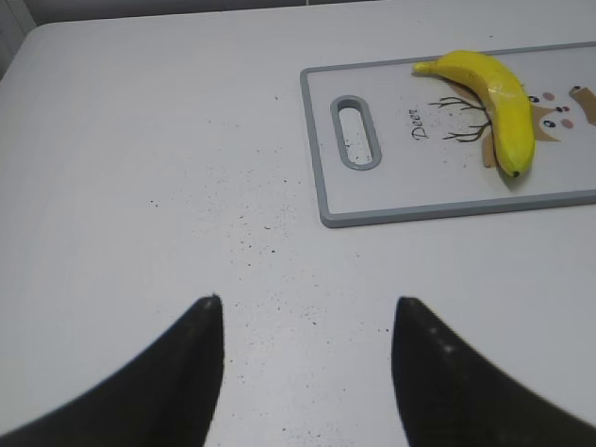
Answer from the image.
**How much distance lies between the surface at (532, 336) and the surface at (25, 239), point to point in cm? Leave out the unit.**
42.0

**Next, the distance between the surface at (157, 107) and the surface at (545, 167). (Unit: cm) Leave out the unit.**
40.0

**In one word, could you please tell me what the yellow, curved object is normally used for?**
Eating

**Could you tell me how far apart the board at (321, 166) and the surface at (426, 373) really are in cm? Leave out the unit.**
35.8

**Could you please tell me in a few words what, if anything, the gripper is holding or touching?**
Nothing at all

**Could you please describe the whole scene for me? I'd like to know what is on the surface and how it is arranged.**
A white surface with small dark specks fills most of the view. Near the upper right lies a pale board with a grey border, a slot near one end and some printed designs. A yellow banana rests on top of the board.

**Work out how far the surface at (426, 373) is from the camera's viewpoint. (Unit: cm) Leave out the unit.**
9.5

